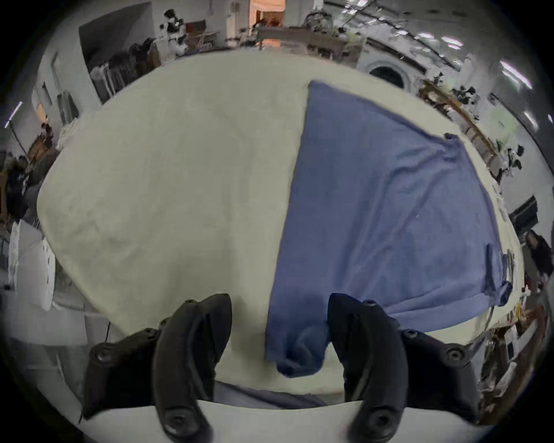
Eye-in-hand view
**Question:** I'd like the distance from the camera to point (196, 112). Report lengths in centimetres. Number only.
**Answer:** 19.9

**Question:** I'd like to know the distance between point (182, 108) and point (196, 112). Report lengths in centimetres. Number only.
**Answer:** 4.0

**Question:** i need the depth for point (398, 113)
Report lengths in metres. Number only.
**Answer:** 0.302

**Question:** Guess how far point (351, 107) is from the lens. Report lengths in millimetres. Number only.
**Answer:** 262

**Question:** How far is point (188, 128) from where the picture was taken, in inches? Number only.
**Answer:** 7.3

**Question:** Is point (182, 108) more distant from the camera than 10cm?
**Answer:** yes

